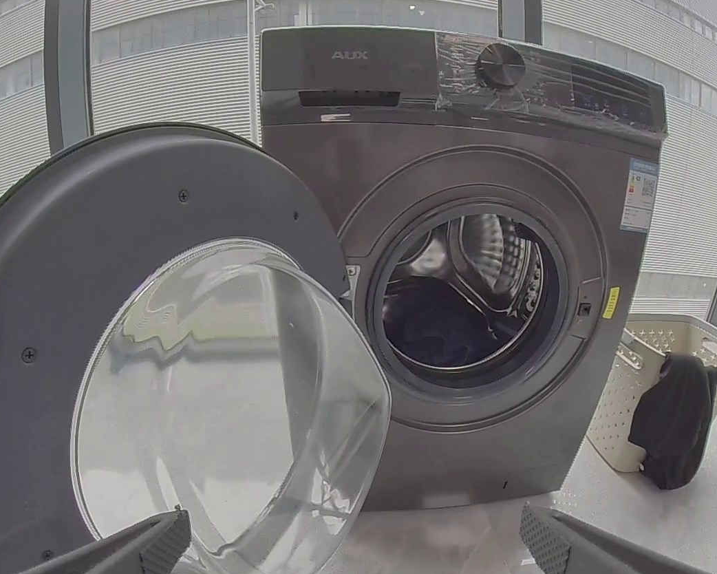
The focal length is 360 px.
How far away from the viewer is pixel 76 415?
0.498ft

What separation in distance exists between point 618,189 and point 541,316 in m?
0.238

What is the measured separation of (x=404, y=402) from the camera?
56.7 centimetres

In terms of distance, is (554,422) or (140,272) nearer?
(140,272)

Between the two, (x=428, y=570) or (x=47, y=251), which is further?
(x=428, y=570)

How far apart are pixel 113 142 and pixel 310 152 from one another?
0.930 feet

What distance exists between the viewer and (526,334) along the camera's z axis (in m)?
0.604

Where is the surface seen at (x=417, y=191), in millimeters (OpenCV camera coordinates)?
(76, -125, 463)

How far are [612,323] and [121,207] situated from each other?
26.59 inches

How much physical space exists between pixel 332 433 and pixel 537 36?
125.2 centimetres

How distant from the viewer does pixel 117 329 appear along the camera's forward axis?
6.97 inches

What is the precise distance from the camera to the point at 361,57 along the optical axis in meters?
0.395

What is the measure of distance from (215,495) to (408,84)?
1.597 ft

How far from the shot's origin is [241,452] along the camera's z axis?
0.305 m

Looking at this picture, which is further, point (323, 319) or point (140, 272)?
point (323, 319)

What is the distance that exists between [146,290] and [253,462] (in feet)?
0.719

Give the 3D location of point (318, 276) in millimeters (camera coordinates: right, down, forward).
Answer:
(-43, -12, 384)

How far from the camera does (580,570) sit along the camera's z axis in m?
0.060

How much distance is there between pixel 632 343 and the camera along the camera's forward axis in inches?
27.48

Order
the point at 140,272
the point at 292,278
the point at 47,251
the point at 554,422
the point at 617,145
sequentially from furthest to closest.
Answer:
the point at 554,422, the point at 617,145, the point at 292,278, the point at 140,272, the point at 47,251

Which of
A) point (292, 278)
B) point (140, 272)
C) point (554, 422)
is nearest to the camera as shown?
point (140, 272)

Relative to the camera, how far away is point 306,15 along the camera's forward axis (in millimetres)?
985

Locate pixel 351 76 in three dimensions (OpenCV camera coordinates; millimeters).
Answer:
(-7, -251, 398)
